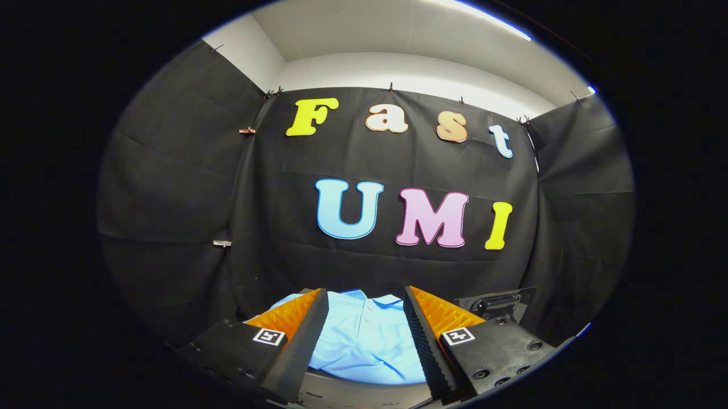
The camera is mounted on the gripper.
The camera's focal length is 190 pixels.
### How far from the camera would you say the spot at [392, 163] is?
88.7cm

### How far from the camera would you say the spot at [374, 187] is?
87.9cm

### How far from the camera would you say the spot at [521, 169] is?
83.8cm

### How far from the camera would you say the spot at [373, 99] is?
91.2cm

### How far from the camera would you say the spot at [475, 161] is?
86.6cm

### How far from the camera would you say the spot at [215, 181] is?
68.0cm

